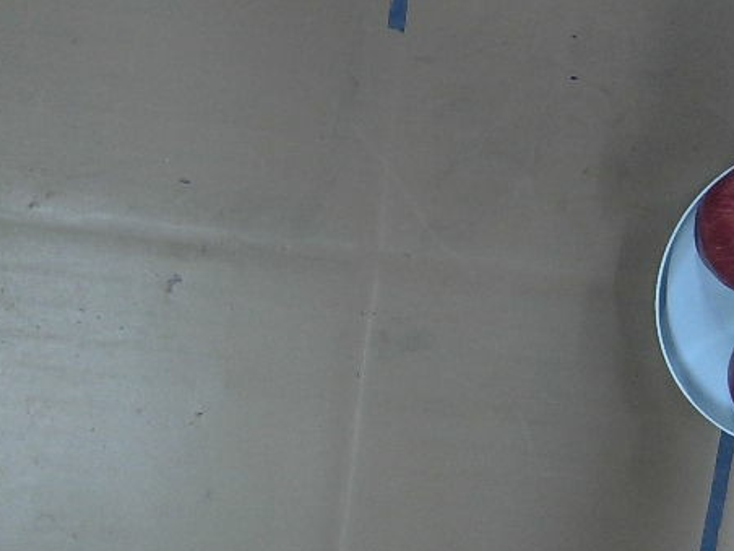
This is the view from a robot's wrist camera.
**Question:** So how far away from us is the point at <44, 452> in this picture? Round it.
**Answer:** about 46cm

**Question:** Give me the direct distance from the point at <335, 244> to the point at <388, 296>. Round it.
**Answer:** about 5cm

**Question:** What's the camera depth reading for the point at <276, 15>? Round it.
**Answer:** about 45cm

